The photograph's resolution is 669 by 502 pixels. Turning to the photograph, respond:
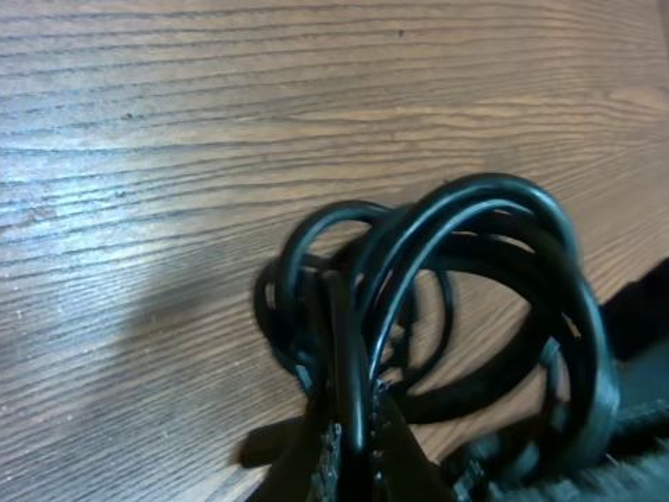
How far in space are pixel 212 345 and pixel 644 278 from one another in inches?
7.08

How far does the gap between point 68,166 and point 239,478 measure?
0.525ft

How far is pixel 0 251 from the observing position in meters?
0.175

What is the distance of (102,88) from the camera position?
0.200 meters

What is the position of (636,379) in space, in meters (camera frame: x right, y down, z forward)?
(0.073, 0.031, 0.104)

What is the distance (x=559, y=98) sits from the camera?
44.2 centimetres

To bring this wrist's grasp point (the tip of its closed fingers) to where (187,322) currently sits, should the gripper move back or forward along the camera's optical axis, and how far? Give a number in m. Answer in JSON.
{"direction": "forward", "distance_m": 0.118}

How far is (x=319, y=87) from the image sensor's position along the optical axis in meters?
0.268

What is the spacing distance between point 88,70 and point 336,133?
0.129 metres

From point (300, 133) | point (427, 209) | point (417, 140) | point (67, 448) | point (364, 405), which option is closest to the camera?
point (364, 405)

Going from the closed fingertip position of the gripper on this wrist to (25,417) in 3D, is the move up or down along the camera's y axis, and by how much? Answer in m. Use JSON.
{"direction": "down", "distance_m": 0.028}

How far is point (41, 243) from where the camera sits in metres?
0.183

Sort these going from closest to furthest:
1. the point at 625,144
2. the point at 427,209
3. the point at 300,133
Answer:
the point at 427,209
the point at 300,133
the point at 625,144

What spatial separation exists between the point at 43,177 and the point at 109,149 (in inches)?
1.08

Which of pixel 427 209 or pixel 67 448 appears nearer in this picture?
pixel 427 209

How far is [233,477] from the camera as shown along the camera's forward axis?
21.9 cm

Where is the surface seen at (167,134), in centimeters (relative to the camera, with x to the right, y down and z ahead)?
(-7.7, -5.4, 21.4)

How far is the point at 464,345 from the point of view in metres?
0.326

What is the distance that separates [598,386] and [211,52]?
221mm

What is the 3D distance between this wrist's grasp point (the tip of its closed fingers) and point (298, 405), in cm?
15.7

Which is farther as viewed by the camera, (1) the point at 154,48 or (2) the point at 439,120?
(2) the point at 439,120

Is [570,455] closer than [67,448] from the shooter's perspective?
Yes

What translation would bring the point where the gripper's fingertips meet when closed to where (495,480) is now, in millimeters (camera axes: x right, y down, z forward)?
(29, 15, -1)

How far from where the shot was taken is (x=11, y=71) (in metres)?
0.181

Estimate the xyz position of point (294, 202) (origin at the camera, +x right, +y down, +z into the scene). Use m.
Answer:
(-0.021, -0.026, 0.251)

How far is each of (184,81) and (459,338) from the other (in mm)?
239

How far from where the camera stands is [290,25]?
259 mm
